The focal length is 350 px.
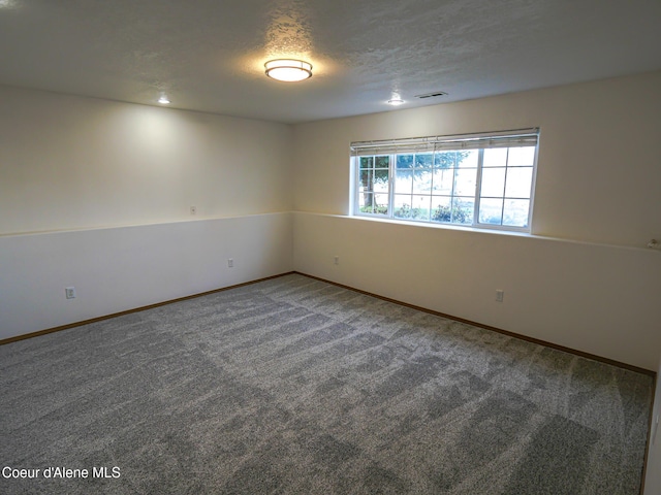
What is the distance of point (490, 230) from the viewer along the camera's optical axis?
3816mm

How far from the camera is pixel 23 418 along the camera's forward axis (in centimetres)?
233

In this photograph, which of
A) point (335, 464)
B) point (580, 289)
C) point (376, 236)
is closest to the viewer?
point (335, 464)

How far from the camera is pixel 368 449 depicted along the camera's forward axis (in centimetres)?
209

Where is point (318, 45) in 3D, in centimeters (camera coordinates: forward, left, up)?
(220, 7, 126)

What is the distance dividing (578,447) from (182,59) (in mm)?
3605

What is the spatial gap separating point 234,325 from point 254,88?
95.4 inches

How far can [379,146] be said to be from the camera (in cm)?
467

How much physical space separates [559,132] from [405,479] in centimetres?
315

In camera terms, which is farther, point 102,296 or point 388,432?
point 102,296

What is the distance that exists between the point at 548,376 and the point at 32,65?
4702 millimetres

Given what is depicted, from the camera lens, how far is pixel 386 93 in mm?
3467

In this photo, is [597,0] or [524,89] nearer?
[597,0]

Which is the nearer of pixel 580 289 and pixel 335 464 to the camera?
pixel 335 464

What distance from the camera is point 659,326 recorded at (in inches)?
111

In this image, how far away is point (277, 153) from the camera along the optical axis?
18.6 feet

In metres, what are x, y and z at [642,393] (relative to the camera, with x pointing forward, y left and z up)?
(2.66, -2.35, -1.10)

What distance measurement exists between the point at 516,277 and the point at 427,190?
153 centimetres

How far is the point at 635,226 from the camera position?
115 inches

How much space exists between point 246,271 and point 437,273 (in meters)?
2.80

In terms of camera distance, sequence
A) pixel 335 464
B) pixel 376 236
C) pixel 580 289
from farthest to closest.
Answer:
pixel 376 236
pixel 580 289
pixel 335 464

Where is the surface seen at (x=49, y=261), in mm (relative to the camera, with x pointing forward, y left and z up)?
(3562, 2837, -141)

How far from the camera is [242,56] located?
7.88ft
